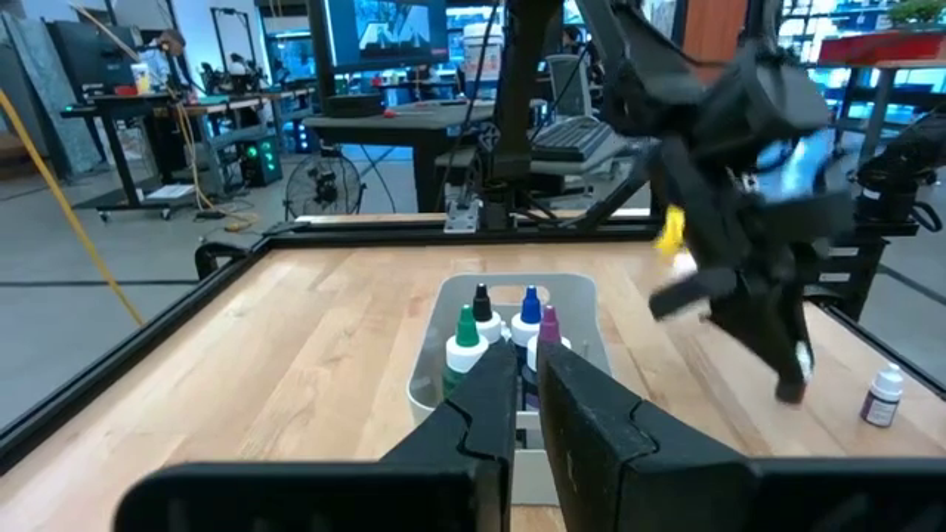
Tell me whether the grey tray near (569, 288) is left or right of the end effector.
right

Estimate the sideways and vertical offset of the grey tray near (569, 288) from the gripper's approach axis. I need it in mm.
73 millimeters to the right and 108 millimeters down

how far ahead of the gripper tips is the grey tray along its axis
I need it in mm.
307 millimeters

